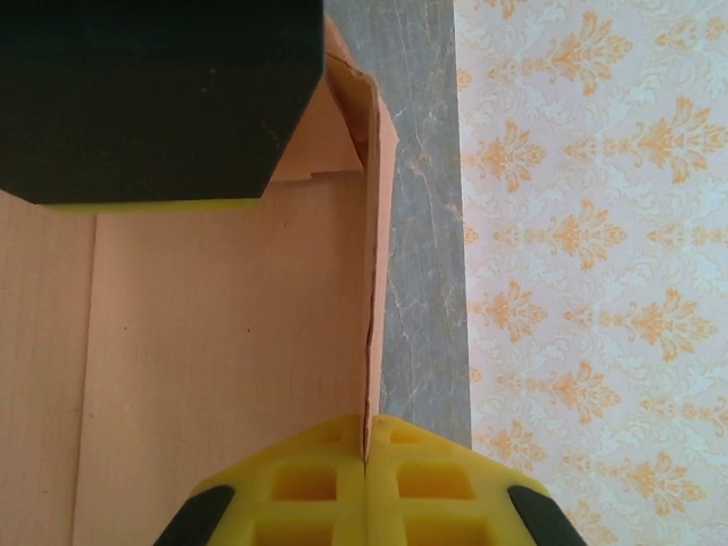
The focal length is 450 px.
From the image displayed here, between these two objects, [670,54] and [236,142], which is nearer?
[236,142]

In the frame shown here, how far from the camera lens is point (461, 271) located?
401 mm

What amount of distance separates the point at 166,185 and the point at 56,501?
134 millimetres

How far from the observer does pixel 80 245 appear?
0.141 metres

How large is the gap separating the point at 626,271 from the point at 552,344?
0.091 meters

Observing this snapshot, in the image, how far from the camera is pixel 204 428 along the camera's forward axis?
13.9 centimetres

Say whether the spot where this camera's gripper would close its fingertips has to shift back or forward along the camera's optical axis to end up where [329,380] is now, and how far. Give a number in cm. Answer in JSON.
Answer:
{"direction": "forward", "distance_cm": 3.8}

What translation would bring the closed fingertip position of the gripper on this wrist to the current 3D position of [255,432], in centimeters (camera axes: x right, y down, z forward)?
(-3.5, 1.5, 4.2)

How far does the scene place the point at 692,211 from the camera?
1.080ft

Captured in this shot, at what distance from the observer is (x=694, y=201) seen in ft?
1.075

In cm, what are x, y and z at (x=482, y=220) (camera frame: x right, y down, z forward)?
(10.7, -4.6, 41.6)

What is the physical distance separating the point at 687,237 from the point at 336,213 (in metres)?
0.324

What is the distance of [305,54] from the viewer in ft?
0.151

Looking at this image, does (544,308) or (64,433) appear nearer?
(64,433)

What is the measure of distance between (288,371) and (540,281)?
322 millimetres

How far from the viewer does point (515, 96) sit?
1.239ft

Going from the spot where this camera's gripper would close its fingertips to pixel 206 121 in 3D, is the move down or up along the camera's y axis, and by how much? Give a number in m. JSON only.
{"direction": "up", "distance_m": 0.053}

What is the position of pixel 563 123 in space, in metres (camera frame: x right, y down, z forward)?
(0.160, -0.120, 0.363)

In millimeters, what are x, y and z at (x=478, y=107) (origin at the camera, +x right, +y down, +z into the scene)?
(98, -145, 396)

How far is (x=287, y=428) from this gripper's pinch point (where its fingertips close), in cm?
4.8

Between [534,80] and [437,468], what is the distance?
1.225 feet

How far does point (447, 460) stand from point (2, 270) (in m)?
0.132

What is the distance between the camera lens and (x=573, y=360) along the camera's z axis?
398mm

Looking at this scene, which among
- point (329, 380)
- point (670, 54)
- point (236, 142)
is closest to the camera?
point (236, 142)

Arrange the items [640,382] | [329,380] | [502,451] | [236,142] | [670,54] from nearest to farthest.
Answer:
[236,142] → [329,380] → [670,54] → [640,382] → [502,451]

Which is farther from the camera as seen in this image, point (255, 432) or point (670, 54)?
point (670, 54)

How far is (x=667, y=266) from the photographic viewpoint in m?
0.345
